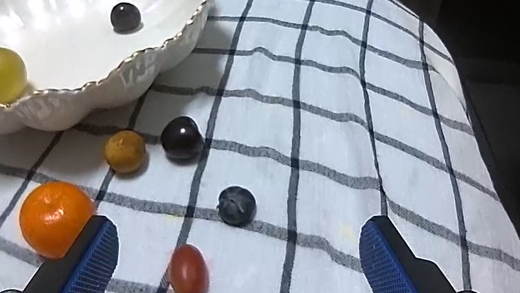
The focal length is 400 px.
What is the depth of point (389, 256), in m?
0.09
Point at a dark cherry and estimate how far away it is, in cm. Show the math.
Pixel: (181, 136)
Opposite edges: (172, 120), (190, 159)
Apparent size = sqrt((190 - 172)^2 + (159 - 120)^2) = 43 px
Real size ≈ 2.7 cm
Distance = focal length * real size / apparent size = 400 * 2.7 / 43 = 25.1 cm
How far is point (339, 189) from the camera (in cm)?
22.6
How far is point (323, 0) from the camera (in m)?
0.39
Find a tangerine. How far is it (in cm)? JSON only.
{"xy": [56, 212], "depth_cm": 18.6}
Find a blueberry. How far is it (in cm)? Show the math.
Pixel: (238, 206)
Opposite edges: (236, 186), (236, 225)
Apparent size = 225 - 186 = 39 px
Real size ≈ 2.2 cm
Distance = focal length * real size / apparent size = 400 * 2.2 / 39 = 22.6 cm
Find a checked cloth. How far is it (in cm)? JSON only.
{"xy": [323, 101], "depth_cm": 28.4}
